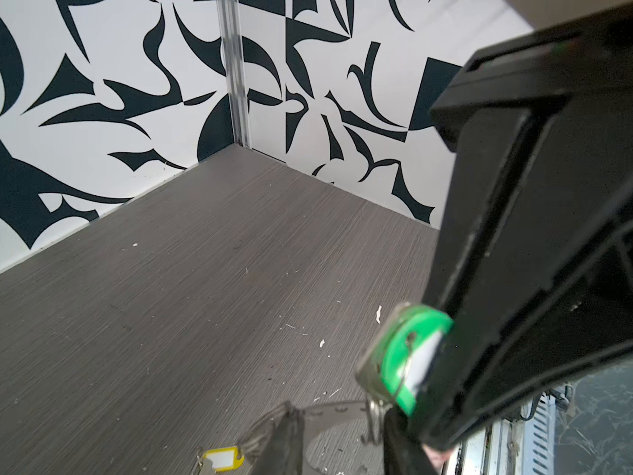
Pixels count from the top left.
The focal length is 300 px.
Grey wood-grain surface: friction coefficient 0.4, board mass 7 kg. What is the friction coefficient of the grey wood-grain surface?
The friction coefficient of the grey wood-grain surface is 0.4.
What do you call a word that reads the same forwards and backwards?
A palindrome
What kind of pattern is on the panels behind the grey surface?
The panels have a bold abstract pattern of dark curved and pointed shapes on white.
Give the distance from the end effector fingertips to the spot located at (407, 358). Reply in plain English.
Right now, the spot located at (407, 358) is 39 millimeters from the gripper tips.
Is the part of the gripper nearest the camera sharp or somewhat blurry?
Somewhat blurry
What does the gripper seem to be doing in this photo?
Possibly holding a small green and white object
